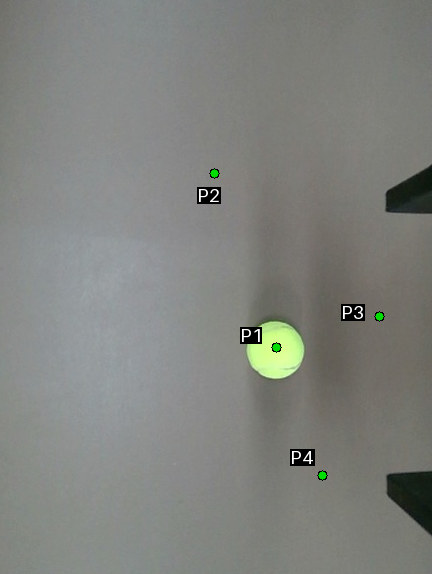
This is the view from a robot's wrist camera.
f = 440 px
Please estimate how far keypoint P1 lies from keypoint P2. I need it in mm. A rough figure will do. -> 219 mm.
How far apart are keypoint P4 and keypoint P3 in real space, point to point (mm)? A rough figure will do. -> 205 mm.
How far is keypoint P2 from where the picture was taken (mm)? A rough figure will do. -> 529 mm.
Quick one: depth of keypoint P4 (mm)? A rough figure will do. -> 513 mm.
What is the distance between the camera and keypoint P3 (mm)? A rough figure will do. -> 536 mm.
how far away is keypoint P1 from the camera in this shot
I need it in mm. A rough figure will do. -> 471 mm.
